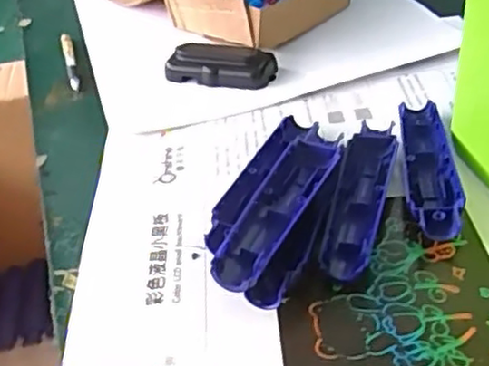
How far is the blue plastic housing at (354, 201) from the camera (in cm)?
50.3
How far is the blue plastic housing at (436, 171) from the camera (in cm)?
52.7
